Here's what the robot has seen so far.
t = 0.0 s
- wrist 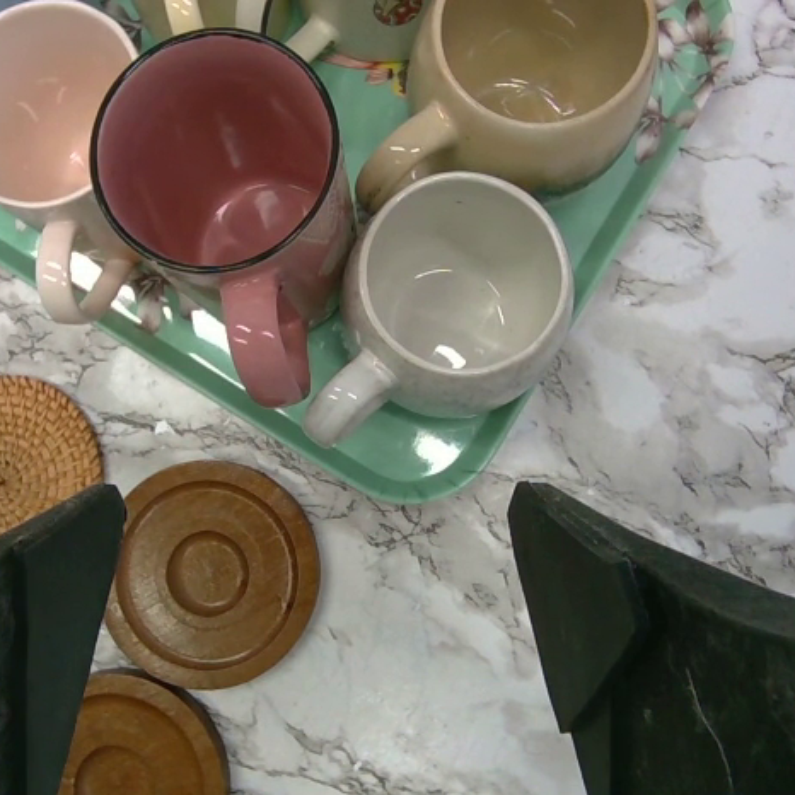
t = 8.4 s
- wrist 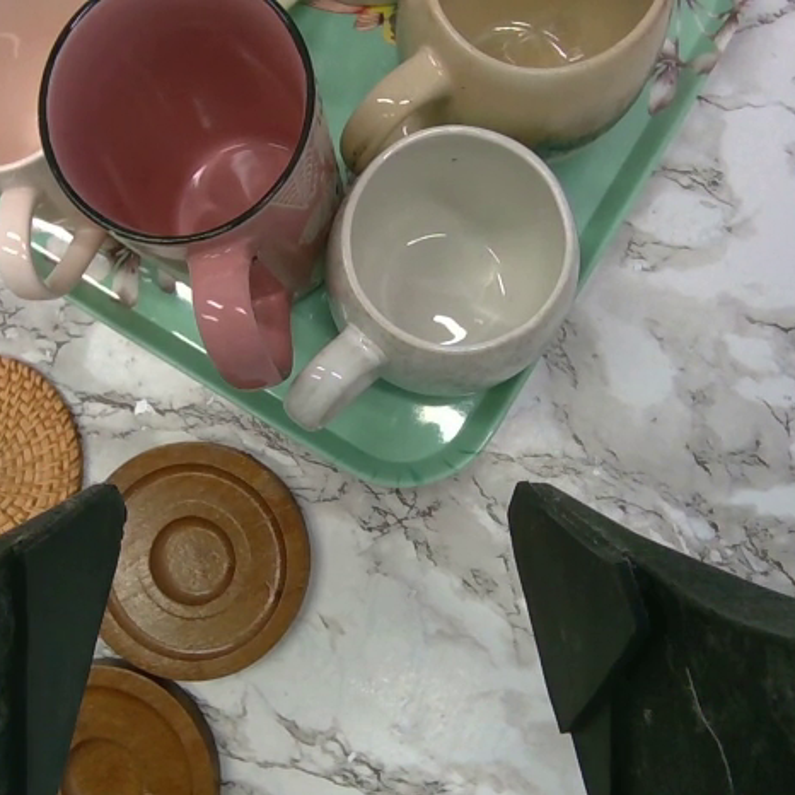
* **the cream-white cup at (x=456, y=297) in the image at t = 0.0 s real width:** 3.3 inches
